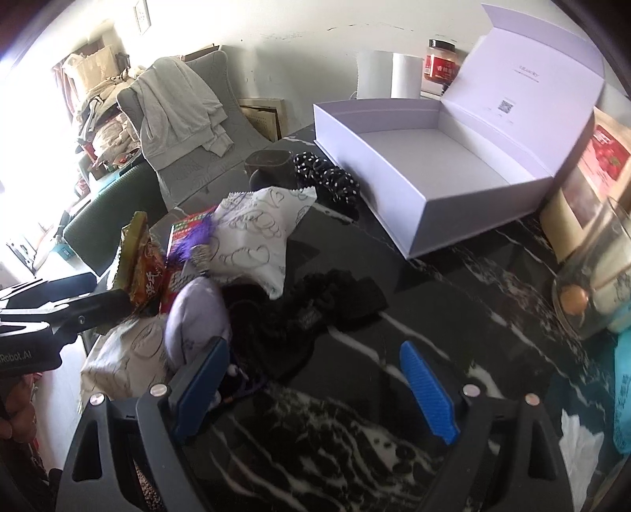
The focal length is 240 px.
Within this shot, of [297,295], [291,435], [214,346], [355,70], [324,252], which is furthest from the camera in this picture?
[355,70]

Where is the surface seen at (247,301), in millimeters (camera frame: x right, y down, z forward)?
(-49, 21, 173)

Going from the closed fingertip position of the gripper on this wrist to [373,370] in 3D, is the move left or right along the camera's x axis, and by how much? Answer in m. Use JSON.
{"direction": "right", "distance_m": 0.036}

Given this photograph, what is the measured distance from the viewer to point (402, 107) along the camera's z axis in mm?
284

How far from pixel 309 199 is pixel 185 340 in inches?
5.14

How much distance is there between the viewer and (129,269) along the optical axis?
125 mm

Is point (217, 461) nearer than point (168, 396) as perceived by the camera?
No

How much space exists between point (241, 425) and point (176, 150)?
0.854 m

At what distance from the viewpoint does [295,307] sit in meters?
0.154

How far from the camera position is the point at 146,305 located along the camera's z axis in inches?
5.65

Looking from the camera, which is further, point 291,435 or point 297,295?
point 297,295

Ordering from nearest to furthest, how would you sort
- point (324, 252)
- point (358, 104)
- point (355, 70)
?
point (324, 252), point (358, 104), point (355, 70)

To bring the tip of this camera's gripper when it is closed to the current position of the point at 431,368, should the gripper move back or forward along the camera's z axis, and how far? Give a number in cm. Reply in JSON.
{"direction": "back", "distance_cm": 4.4}

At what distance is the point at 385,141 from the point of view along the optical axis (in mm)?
291

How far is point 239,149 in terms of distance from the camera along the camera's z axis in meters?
0.794

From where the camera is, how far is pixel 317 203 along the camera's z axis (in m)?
0.228

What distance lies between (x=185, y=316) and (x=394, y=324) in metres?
0.127

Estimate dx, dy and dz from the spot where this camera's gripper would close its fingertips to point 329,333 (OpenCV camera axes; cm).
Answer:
(0.9, 0.4, 2.6)

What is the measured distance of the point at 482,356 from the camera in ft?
0.434

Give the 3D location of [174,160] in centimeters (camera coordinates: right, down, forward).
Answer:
(-47.7, -38.4, 66.7)

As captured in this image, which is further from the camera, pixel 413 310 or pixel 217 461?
pixel 413 310

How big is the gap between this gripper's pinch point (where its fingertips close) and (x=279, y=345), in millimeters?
31

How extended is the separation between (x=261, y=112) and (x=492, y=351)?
3.470 ft

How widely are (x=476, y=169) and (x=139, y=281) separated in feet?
1.259

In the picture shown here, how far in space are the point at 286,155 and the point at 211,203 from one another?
0.104 meters

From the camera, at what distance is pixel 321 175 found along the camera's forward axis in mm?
226

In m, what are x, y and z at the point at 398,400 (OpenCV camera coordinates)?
(0.051, 0.078, 0.126)
